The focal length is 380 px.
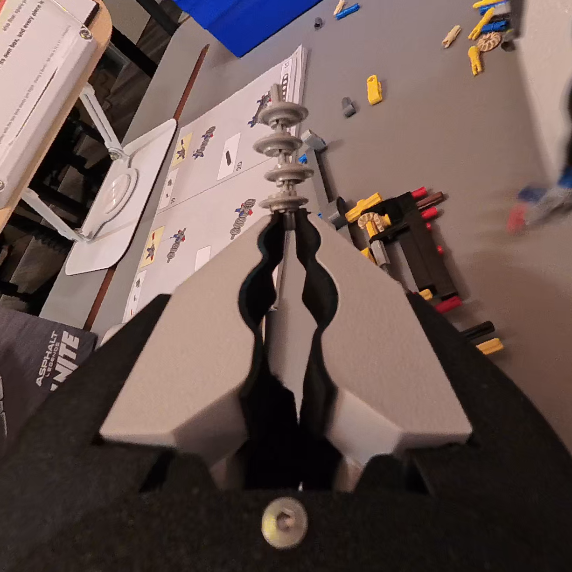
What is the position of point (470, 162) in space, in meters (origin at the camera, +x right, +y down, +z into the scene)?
(0.101, -0.069, 0.199)

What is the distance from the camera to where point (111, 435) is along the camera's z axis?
0.219ft

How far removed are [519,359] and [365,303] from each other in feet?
0.325

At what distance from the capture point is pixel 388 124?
0.816ft

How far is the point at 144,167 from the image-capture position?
0.500 metres

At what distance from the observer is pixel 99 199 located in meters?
0.559

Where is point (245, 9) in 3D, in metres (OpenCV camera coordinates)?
(-0.043, -0.305, 0.390)

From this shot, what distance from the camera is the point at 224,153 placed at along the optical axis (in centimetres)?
37.2

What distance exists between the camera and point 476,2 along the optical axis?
0.239m

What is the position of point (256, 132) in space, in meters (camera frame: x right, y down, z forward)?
(-0.028, -0.149, 0.349)

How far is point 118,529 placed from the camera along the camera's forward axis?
52 mm

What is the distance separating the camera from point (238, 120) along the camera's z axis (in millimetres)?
382

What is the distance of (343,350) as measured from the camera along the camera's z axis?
0.268 ft
